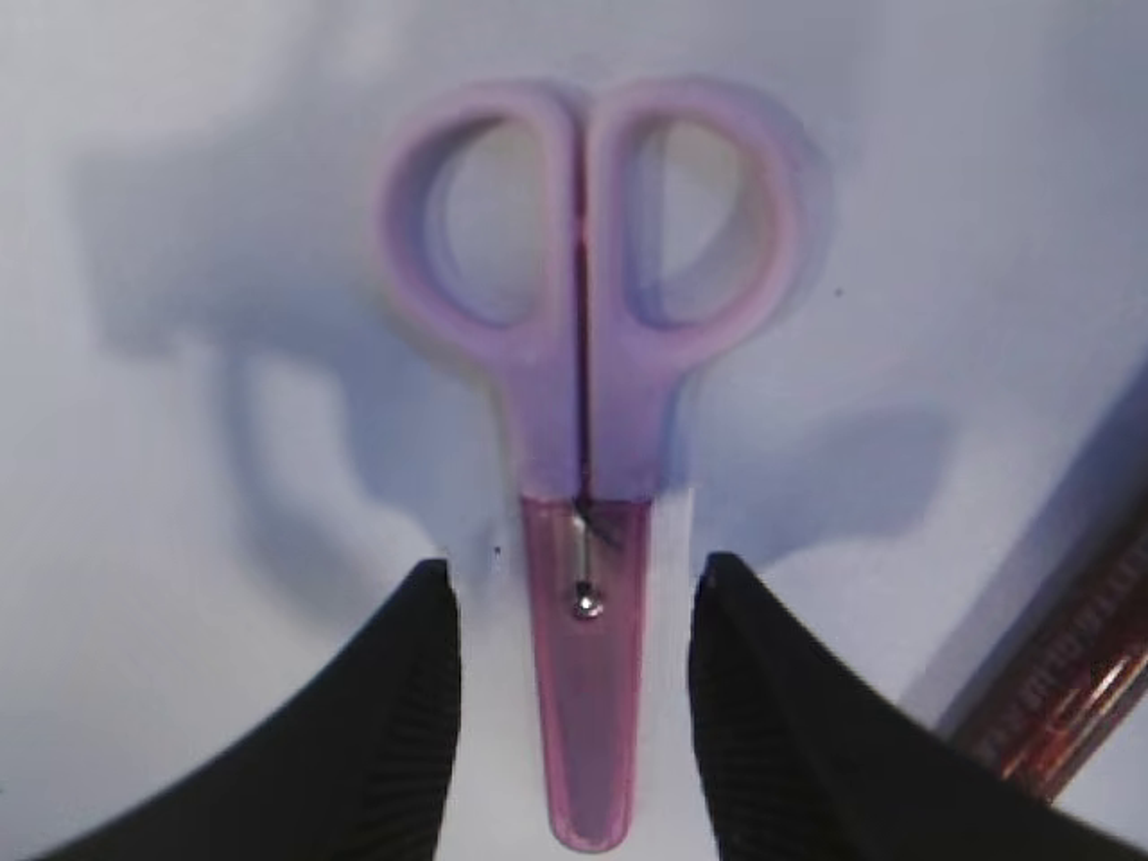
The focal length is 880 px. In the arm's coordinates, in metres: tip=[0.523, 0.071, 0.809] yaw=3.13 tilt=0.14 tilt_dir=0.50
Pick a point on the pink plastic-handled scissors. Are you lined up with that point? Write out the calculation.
Pink plastic-handled scissors: at (583, 372)
Going straight down, the gripper lands at: (573, 553)
Offset right in the picture: about 0.001 m
Offset up in the picture: about 0.027 m
Picture right, in the arm's axes = (cos(yaw), sin(yaw)) = (cos(3.13), sin(3.13)) = (-1.000, 0.012)
Picture up, in the arm's axes = (-sin(yaw), cos(yaw)) = (-0.012, -1.000)
Move = offset right * picture right + offset up * picture up = 0.001 * (-1.000, 0.012) + 0.027 * (-0.012, -1.000) = (-0.001, -0.027) m
New position = tip + move = (0.523, 0.071) + (-0.001, -0.027) = (0.522, 0.044) m
Distance to move = sqrt((-0.001)^2 + (-0.027)^2) = 0.027 m
Lined up (within 0.02 m)? 0.027 >= 0.02, so no
